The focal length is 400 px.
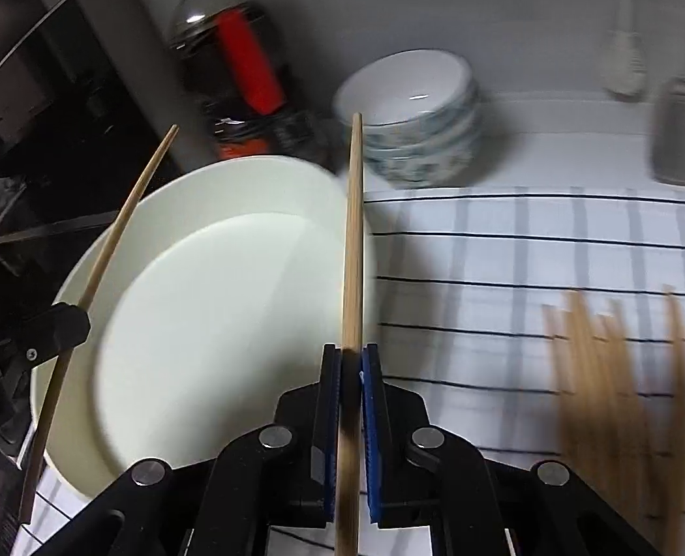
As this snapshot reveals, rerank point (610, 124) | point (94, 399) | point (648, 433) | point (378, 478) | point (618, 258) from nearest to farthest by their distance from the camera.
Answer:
point (378, 478) → point (648, 433) → point (618, 258) → point (94, 399) → point (610, 124)

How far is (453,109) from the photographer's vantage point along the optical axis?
0.267 m

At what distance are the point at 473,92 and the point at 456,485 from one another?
0.294 m

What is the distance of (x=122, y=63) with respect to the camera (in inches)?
12.51

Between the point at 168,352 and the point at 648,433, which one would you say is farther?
the point at 168,352

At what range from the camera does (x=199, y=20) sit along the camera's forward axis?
0.261 metres

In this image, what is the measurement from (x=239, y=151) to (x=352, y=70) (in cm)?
14.2

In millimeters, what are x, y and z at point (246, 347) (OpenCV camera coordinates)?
(-67, 48, 270)

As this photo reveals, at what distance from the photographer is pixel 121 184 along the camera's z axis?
45.5cm

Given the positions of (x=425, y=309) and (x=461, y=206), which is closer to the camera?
(x=425, y=309)

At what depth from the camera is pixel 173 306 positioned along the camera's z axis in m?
0.318

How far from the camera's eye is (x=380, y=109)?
0.308 meters

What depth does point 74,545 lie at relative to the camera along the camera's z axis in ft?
0.147

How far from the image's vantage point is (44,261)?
0.534m

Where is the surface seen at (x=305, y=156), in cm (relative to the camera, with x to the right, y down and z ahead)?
(-3.4, -11.2, 36.0)

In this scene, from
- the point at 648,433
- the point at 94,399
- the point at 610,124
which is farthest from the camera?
the point at 610,124

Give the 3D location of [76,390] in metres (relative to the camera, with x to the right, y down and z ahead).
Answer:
(-0.227, 0.097, 0.279)

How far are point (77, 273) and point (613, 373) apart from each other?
425 millimetres

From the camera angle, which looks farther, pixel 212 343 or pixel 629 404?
pixel 212 343

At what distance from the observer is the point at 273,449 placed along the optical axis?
0.074 m

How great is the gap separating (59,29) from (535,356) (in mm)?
511

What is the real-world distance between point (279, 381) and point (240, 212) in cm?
17.5

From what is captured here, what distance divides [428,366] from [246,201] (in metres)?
0.212
